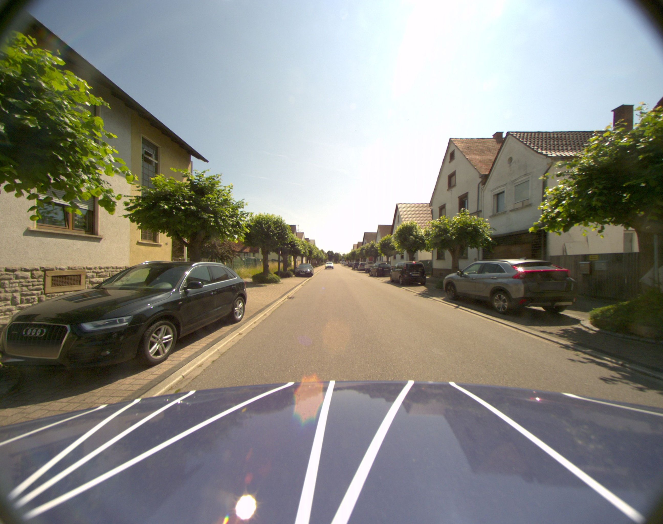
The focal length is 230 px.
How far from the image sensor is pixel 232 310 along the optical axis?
587cm

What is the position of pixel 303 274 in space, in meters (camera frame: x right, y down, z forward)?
(-3.05, 1.00, 24.10)

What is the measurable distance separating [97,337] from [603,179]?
919cm

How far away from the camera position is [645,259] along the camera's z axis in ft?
16.2

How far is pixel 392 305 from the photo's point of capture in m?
9.16

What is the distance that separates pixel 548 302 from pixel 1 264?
1373cm

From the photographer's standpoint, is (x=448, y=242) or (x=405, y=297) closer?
(x=405, y=297)

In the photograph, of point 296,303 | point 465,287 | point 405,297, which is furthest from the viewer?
point 405,297

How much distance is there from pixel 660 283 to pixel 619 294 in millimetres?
5582

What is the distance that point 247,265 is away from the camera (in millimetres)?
25793

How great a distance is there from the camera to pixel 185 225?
277 inches

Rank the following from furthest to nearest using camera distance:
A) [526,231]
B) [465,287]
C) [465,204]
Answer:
[465,204] → [526,231] → [465,287]

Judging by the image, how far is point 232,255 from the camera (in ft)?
56.9

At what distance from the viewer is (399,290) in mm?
14146

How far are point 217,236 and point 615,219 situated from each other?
10.8 m

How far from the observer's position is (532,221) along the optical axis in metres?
11.9

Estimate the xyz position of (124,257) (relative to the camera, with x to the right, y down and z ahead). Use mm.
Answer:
(-7893, -267, 8820)

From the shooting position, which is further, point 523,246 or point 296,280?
point 296,280

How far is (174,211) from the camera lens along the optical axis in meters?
6.85

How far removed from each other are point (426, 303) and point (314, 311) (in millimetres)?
5028

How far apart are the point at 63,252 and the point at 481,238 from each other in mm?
15840

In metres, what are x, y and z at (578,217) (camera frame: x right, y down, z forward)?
(5.38, -1.02, 5.09)

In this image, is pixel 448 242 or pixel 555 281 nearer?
pixel 555 281
